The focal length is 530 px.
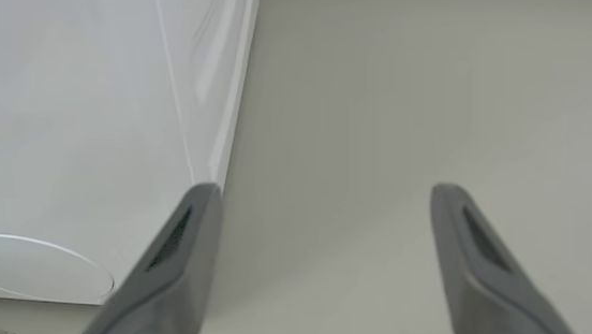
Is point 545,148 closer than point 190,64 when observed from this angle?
No

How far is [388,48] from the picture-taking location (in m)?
0.726

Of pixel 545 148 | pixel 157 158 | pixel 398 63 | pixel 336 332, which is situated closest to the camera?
pixel 157 158

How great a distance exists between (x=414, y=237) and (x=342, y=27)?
1.163 ft

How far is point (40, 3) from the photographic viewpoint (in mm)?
213

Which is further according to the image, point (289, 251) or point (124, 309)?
point (289, 251)

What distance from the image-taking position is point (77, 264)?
389mm

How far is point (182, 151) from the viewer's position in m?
0.350

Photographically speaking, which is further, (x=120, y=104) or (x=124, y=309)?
(x=120, y=104)

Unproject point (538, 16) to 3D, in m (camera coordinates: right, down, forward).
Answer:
(0.362, -0.225, 0.773)

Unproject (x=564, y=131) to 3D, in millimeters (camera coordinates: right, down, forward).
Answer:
(325, -43, 627)

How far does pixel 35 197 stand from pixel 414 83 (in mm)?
488

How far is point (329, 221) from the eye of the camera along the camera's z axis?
54.4 centimetres

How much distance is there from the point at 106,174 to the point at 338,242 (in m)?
0.281

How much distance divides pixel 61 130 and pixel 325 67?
46.8 cm

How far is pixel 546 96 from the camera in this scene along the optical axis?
0.667 meters

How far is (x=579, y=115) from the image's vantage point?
2.114ft

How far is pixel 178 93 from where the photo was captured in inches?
13.40

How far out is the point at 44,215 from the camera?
13.30 inches

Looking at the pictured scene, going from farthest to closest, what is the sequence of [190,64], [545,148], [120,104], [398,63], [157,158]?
[398,63], [545,148], [190,64], [157,158], [120,104]

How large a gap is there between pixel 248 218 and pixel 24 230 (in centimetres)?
23.3

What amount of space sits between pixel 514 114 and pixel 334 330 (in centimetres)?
36.2

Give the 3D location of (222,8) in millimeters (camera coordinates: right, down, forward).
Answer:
(-66, -145, 485)
